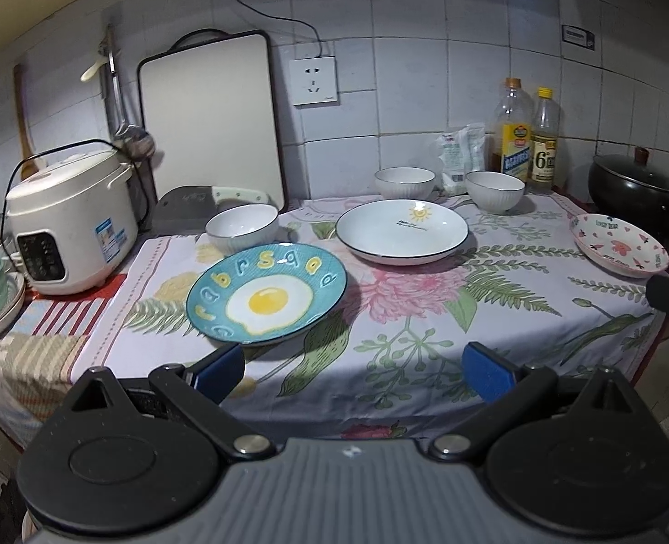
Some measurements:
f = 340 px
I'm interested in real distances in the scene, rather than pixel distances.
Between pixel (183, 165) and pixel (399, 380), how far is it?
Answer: Just about 0.548 m.
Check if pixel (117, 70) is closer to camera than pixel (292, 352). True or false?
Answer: False.
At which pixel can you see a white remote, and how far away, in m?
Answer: This photo doesn't show any white remote.
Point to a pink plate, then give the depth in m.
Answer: (620, 251), 0.431 m
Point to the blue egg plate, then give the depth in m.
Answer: (267, 294), 0.431 m
